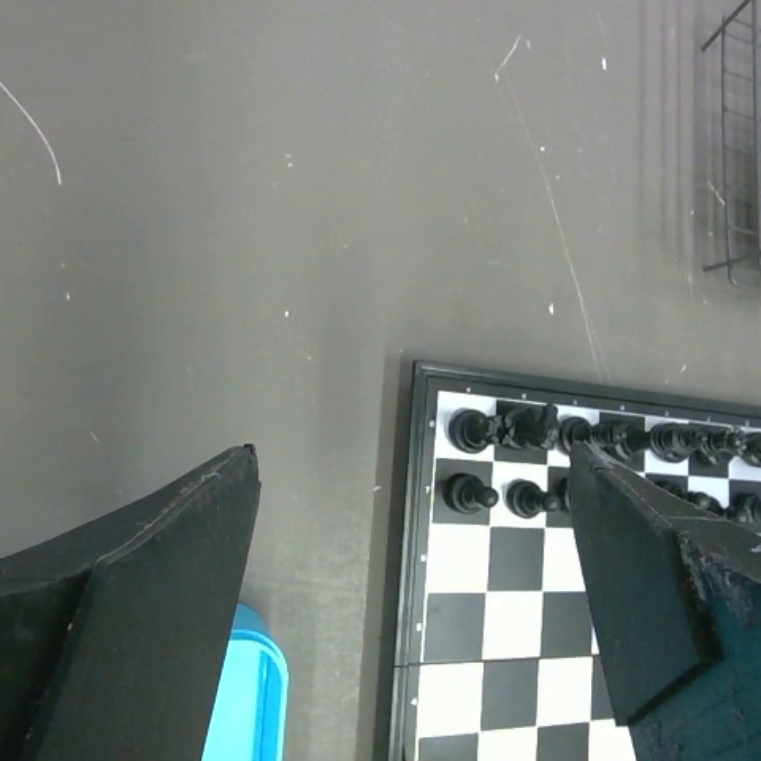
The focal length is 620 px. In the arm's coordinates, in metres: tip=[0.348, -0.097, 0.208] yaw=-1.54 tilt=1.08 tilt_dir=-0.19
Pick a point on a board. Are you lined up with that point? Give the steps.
Board: pixel (498, 669)
Going straight down, the gripper lands at: (275, 474)
Offset right in the image ≈ 0.121 m
Offset up in the image ≈ -0.104 m
Image right, in the arm's axes = (cos(yaw), sin(yaw)) = (cos(-1.54), sin(-1.54)) = (0.031, -1.000)
Image up, in the arm's axes = (-sin(yaw), cos(yaw)) = (1.000, 0.031)
Move = offset right · image right + offset up · image up = 0.121 · (0.031, -1.000) + (-0.104) · (1.000, 0.031) = (-0.100, -0.124) m
New position = tip + move = (0.348, -0.097) + (-0.100, -0.124) = (0.248, -0.221) m
Length of the move = √((-0.100)² + (-0.124)²) = 0.159 m
Lined up (within 0.02 m)? 0.159 ≥ 0.02, so no
